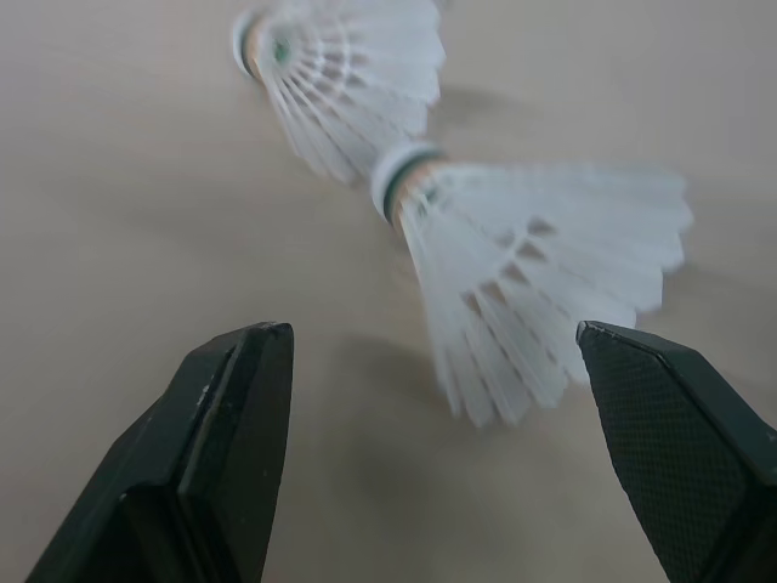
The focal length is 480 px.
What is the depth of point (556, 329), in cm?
11.6
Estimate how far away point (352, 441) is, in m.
0.10
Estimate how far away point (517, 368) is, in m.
0.11
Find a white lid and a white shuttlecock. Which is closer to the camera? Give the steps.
White lid: at (401, 154), depth ≈ 12.8 cm
White shuttlecock: at (346, 69), depth ≈ 16.8 cm
Comparison: 12.8 < 16.8
Answer: white lid
